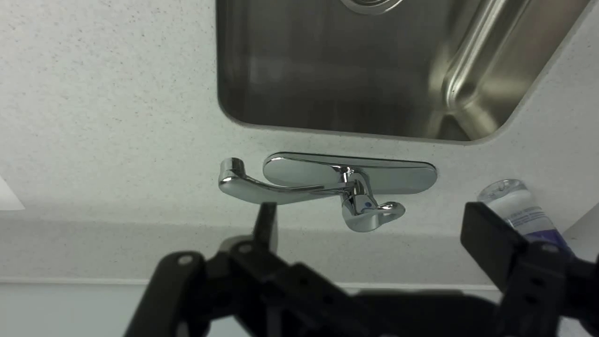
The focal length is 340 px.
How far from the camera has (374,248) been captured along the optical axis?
611 mm

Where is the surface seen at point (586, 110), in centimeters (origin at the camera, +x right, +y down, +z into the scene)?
(37.0, -7.5, 44.4)

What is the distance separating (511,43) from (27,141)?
655 millimetres

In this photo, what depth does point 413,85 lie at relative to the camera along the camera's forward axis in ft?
1.853

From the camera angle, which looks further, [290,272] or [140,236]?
[140,236]

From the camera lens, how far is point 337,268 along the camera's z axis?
0.576 meters

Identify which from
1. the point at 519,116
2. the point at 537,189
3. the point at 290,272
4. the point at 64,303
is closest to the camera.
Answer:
the point at 290,272

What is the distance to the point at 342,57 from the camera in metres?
0.534

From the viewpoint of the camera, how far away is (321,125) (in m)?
0.483

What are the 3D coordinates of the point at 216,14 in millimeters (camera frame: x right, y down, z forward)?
(-82, -152, 342)

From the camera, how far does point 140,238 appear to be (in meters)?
0.553

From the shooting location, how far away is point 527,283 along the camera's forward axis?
90 millimetres

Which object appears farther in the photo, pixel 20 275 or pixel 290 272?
pixel 20 275

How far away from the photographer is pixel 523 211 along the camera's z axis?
20.43 inches

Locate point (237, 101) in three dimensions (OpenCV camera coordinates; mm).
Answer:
(-86, -93, 479)

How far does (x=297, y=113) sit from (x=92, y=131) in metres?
0.268

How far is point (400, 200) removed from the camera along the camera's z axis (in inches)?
22.25

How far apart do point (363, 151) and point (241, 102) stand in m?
0.183

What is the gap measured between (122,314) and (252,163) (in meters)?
0.281

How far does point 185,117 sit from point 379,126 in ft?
0.896

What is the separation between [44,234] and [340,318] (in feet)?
2.051

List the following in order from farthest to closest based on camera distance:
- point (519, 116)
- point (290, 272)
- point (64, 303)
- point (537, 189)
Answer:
point (537, 189)
point (64, 303)
point (519, 116)
point (290, 272)

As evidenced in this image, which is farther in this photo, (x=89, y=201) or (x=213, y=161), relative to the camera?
(x=89, y=201)
